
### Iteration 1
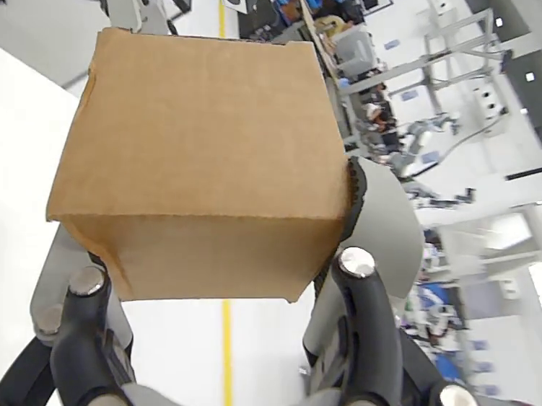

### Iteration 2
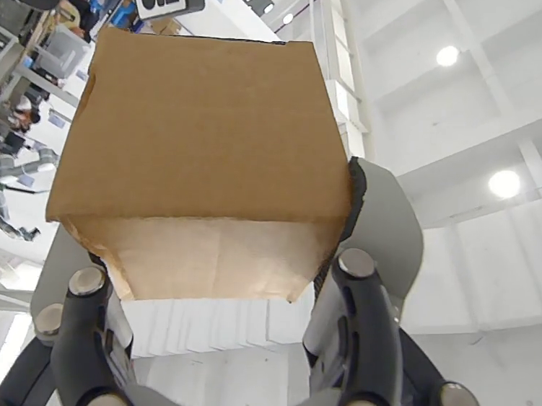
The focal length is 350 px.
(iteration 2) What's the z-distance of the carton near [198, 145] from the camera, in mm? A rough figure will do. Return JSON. {"estimate_mm": 99}
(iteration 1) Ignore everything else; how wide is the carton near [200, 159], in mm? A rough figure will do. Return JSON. {"estimate_mm": 79}
